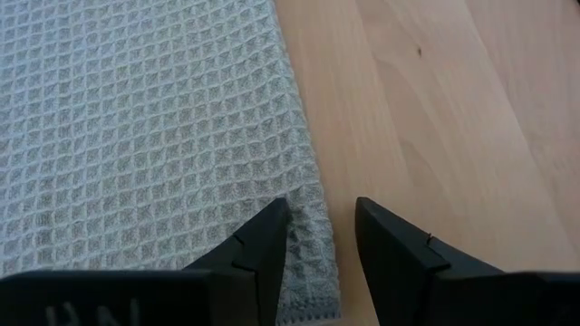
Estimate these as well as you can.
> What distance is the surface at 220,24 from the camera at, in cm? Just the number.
13
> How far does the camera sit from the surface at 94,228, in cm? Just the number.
11
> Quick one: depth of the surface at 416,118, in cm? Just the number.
11
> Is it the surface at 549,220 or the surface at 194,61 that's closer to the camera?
surface at 549,220
